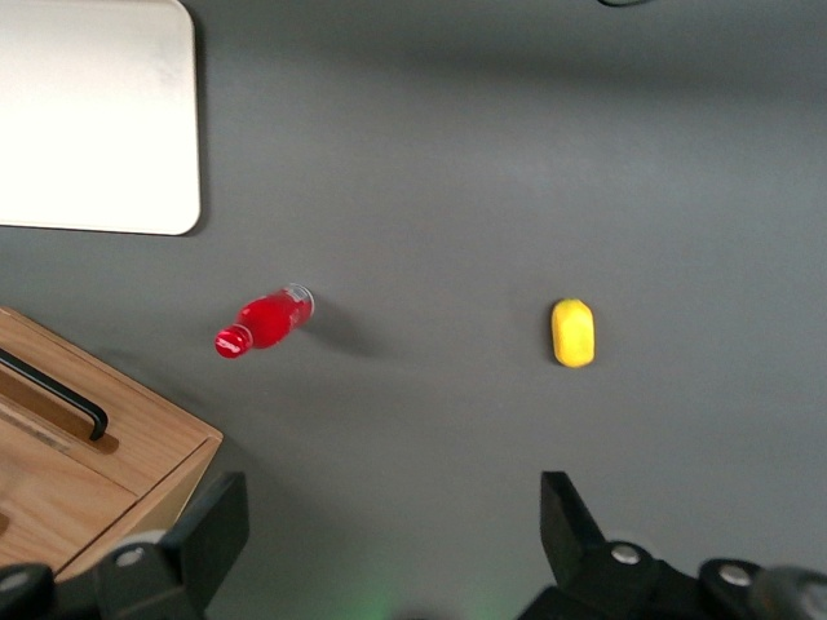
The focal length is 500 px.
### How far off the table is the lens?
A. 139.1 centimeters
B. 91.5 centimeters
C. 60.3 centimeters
C

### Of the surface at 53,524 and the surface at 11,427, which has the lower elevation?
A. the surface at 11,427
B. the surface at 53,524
A

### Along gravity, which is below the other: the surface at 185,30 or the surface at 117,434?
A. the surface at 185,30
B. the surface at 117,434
A

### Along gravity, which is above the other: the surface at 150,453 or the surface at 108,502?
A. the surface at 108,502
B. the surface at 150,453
A

